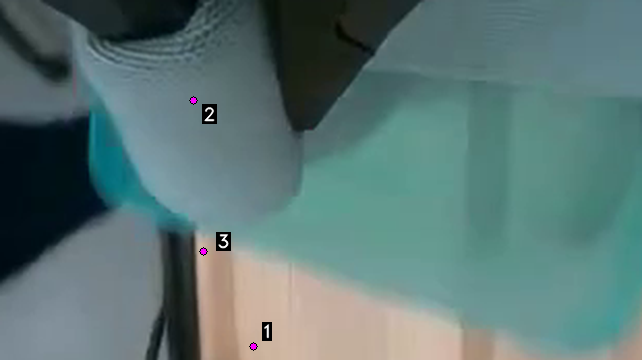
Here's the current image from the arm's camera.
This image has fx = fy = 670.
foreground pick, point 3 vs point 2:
point 2
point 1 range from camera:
331 mm
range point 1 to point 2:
263 mm
